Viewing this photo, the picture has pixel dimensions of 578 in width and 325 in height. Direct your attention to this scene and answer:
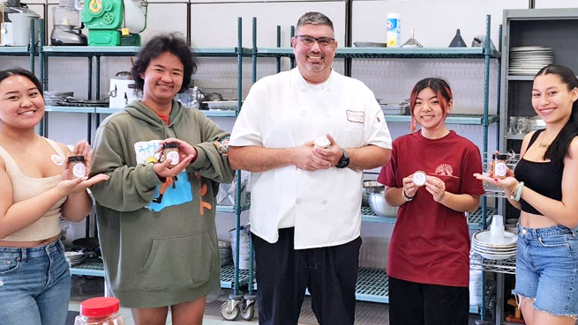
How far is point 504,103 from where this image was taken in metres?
4.14

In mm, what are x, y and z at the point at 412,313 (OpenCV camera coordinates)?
(541, 665, 2935)

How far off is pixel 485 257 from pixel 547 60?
4.72 feet

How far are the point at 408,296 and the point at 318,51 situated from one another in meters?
1.15

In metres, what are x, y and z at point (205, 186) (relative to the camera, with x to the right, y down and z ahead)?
(-0.33, 0.09, 2.66)

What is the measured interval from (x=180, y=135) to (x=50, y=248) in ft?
2.10

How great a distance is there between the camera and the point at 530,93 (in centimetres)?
449

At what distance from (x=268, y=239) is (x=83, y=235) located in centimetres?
338

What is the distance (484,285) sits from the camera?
4.10 meters

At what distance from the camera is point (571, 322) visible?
2.72 metres

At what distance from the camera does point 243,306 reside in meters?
4.53

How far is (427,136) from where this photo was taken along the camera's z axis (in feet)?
9.76

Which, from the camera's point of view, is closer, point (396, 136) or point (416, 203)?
point (416, 203)

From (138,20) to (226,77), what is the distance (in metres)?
0.78

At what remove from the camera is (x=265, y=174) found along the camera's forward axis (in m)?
2.65

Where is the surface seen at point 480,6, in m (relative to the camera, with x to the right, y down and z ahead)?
(1.31, -1.07, 4.60)

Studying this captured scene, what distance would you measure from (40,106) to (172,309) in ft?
3.04

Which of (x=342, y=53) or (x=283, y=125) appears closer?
(x=283, y=125)

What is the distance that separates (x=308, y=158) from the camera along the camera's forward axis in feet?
8.16

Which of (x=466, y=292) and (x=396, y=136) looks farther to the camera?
(x=396, y=136)

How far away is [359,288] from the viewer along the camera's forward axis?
14.7ft
